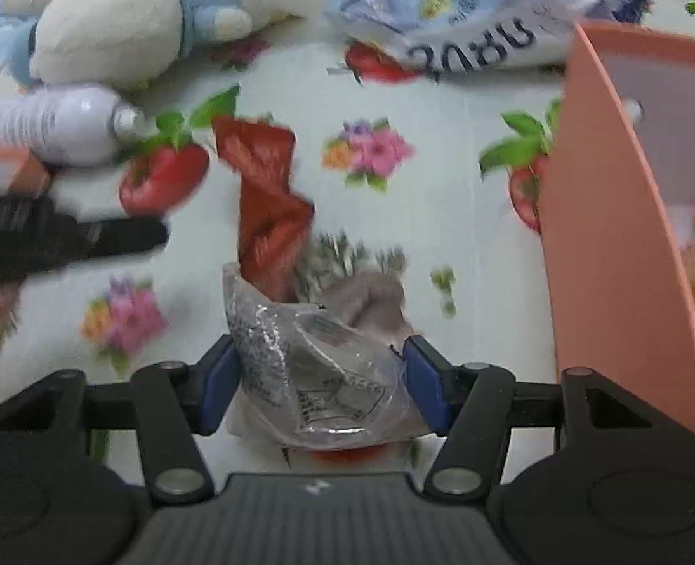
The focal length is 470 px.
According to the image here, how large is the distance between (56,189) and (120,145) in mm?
69

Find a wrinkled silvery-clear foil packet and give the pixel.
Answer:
(312, 374)

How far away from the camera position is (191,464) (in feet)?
0.207

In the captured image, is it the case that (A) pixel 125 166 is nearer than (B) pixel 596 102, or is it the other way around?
(B) pixel 596 102

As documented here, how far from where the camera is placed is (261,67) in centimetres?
34.3

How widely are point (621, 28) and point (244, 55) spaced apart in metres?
0.299

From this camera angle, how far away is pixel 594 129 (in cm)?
15.3

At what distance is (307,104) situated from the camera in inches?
12.37

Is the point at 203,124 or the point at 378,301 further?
the point at 203,124

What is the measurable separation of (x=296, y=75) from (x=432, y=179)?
5.65 inches

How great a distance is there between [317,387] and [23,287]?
24.8 cm

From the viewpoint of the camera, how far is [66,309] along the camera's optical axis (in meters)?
0.254

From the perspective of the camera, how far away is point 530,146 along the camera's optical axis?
0.276 meters

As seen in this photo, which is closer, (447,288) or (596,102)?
(596,102)

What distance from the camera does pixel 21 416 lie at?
6.9 centimetres

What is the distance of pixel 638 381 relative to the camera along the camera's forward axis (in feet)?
0.387

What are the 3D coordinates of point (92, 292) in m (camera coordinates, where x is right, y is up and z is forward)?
(-0.154, -0.009, 0.258)

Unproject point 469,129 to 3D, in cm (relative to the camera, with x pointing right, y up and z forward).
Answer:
(8.0, 9.7, 28.6)
